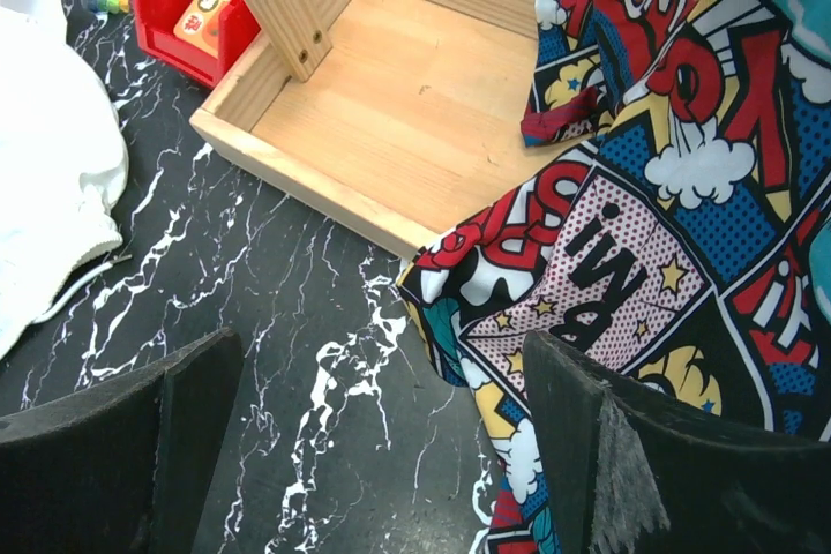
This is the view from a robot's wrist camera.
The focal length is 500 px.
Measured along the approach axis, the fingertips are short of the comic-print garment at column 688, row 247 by 7.9 centimetres.
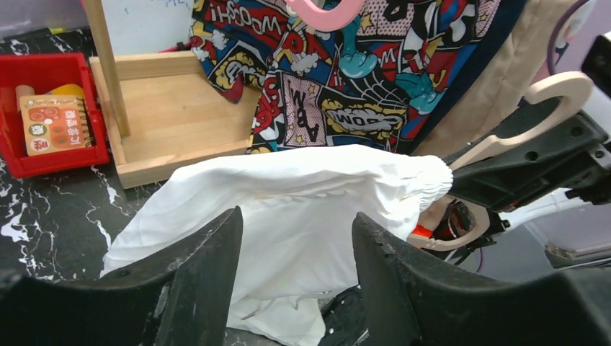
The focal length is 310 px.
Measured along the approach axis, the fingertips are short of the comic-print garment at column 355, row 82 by 35.0 centimetres.
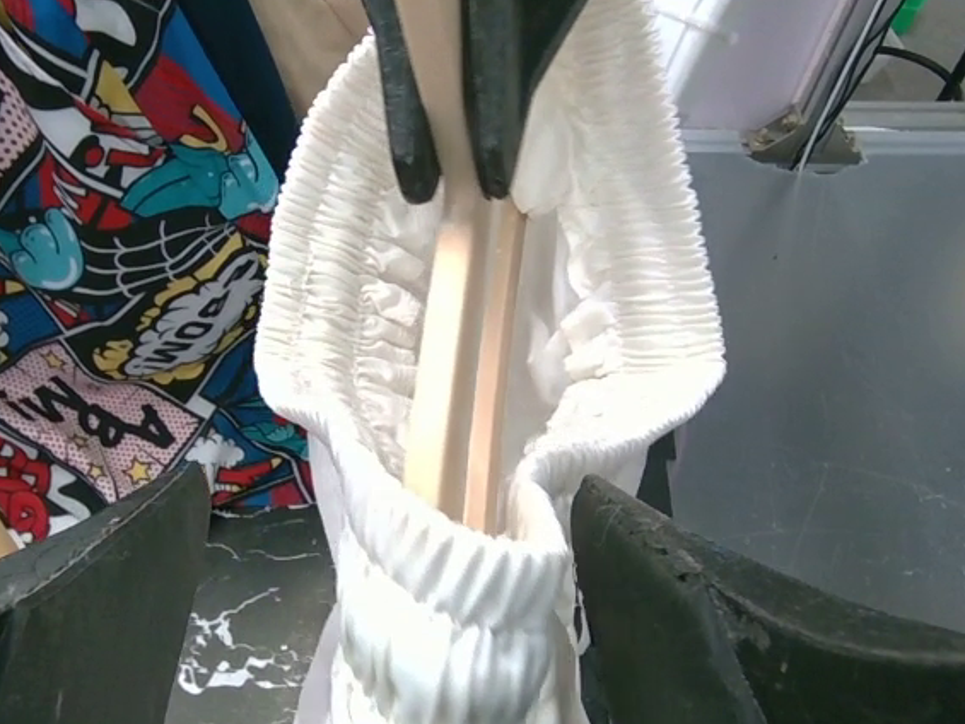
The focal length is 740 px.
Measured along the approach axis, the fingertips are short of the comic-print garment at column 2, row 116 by 25.7 centimetres.
